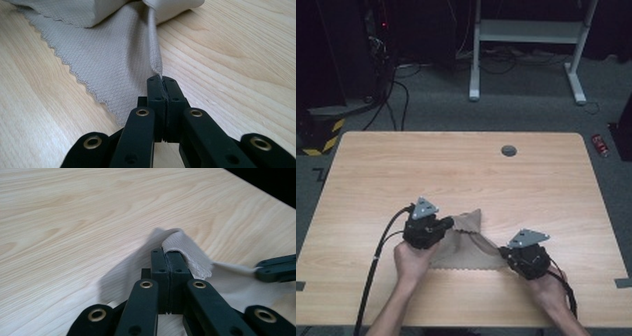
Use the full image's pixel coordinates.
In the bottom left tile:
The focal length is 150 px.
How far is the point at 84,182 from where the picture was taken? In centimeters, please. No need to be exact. 28 centimeters
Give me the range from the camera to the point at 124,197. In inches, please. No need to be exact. 11 inches
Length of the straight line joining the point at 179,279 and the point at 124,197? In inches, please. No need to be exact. 9 inches
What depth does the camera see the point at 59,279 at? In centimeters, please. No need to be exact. 16 centimeters
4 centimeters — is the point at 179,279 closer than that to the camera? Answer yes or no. no
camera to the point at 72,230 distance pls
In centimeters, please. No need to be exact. 21 centimeters
